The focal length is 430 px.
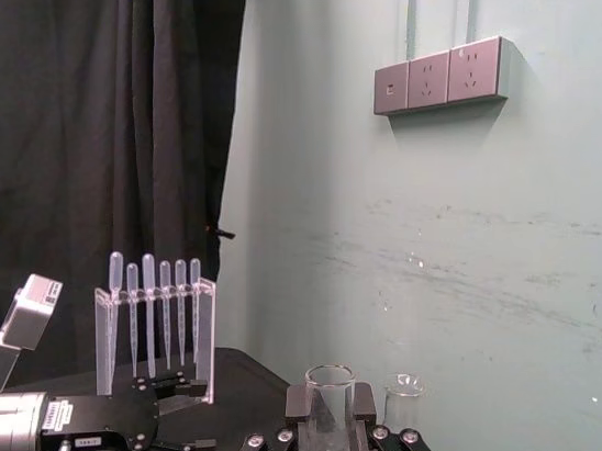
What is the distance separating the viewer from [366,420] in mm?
148

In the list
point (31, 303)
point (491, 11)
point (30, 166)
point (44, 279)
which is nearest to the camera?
point (31, 303)

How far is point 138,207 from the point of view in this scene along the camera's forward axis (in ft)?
3.513

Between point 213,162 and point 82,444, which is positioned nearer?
point 82,444

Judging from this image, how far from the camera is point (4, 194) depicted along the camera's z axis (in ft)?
3.502

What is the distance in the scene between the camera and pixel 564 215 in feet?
2.097

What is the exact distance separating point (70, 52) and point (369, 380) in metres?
1.104

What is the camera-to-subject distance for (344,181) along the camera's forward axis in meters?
1.042

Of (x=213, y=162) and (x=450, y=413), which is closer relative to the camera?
(x=450, y=413)

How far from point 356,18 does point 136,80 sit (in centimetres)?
52.7

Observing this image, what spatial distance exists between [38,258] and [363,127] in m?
0.885

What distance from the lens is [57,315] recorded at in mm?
1145

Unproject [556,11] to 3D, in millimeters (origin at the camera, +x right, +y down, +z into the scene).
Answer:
(382, -320, 655)

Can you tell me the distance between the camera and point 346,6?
1031mm

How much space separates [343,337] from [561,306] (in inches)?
20.72

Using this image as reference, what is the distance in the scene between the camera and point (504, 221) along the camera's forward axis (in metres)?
0.715

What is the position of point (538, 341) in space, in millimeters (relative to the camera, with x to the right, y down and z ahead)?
(375, 183, 666)

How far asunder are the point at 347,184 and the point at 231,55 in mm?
561

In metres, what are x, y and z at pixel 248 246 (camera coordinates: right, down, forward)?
(-0.173, 0.070, 1.437)

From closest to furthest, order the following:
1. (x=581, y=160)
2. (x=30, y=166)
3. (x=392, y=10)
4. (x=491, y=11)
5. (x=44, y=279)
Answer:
(x=44, y=279) → (x=581, y=160) → (x=491, y=11) → (x=392, y=10) → (x=30, y=166)

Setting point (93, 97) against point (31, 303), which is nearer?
point (31, 303)

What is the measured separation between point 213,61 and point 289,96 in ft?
0.753

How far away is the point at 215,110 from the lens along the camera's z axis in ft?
4.056
